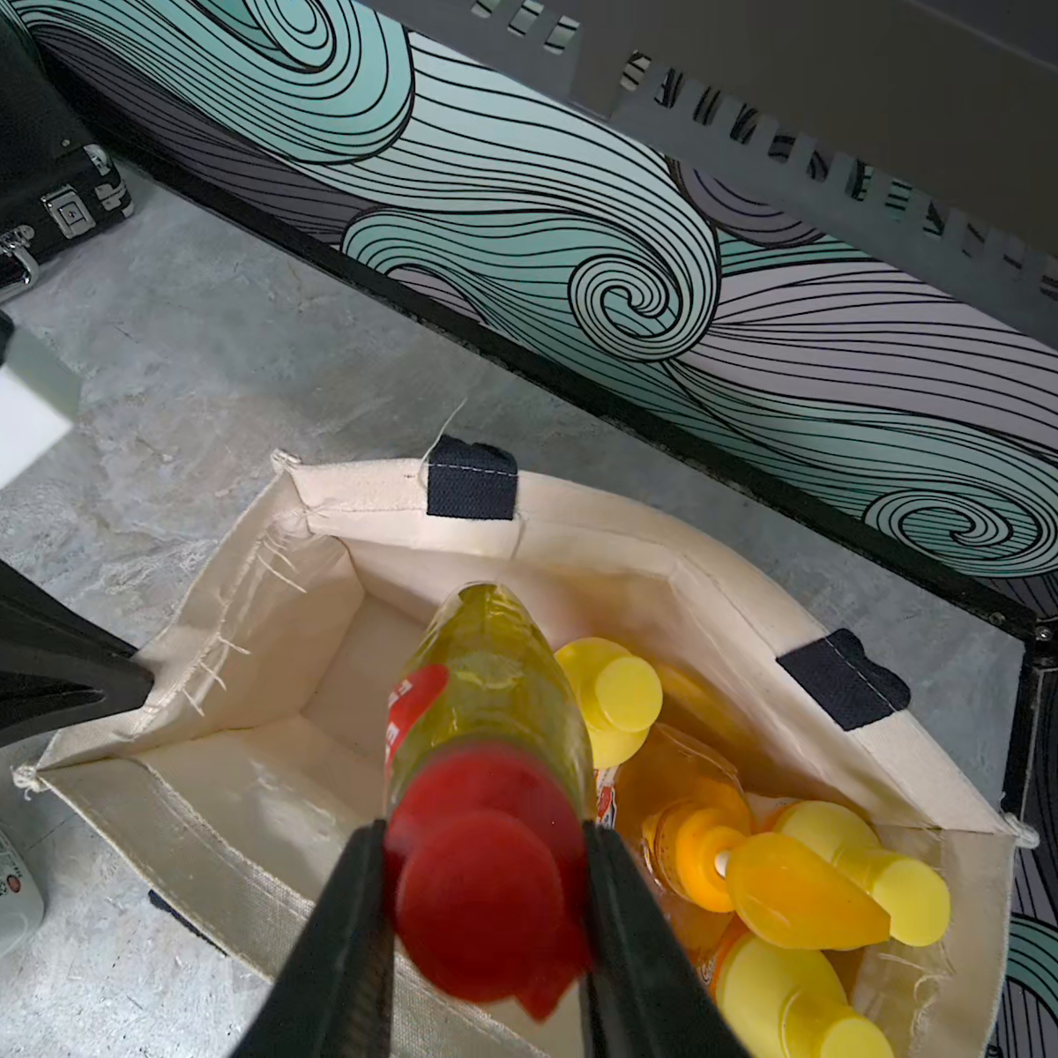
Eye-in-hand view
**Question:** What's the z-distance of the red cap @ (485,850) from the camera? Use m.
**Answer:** around 0.078 meters

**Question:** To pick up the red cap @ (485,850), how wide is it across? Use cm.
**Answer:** around 2.7 centimeters

